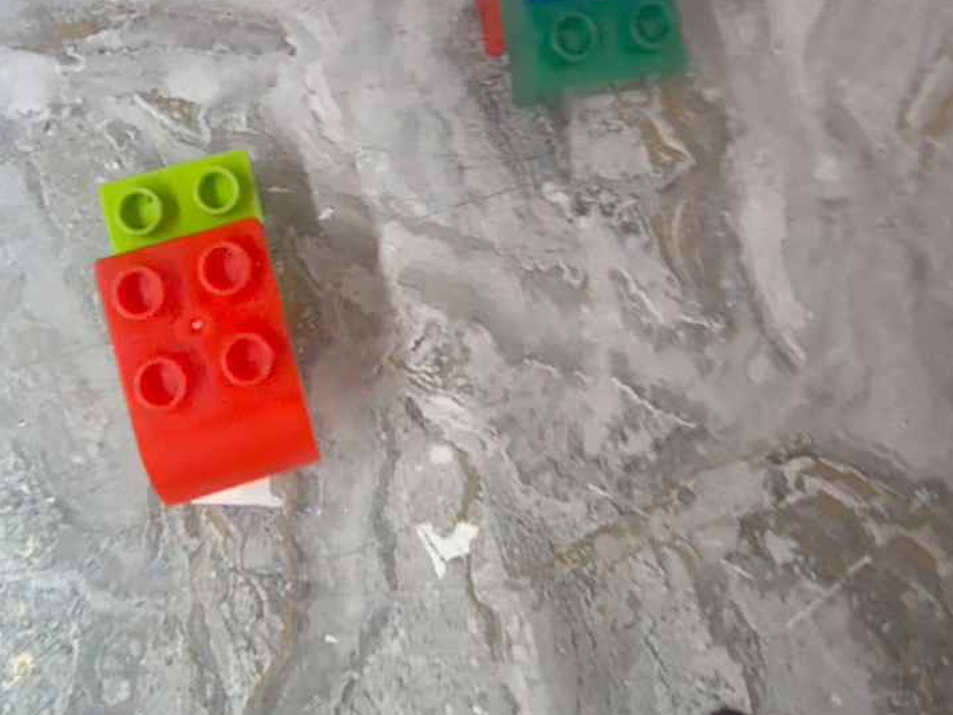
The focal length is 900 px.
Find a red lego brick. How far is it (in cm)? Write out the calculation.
Position in the image: (196, 316)
Endpoints: (176, 240), (238, 485)
Size in pixels = sqrt((238 - 176)^2 + (485 - 240)^2) = 253 px
True size ≈ 4.5 cm
Distance = focal length * true size / size in pixels = 900 * 4.5 / 253 = 16.0 cm
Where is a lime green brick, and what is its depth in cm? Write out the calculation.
Position in the image: (188, 198)
Endpoints: (104, 220), (254, 183)
Size in pixels = sqrt((254 - 104)^2 + (220 - 183)^2) = 154 px
True size ≈ 3.0 cm
Distance = focal length * true size / size in pixels = 900 * 3.0 / 154 = 17.5 cm
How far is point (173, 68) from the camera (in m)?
0.208
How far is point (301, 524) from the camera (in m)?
0.207
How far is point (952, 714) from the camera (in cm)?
22.1
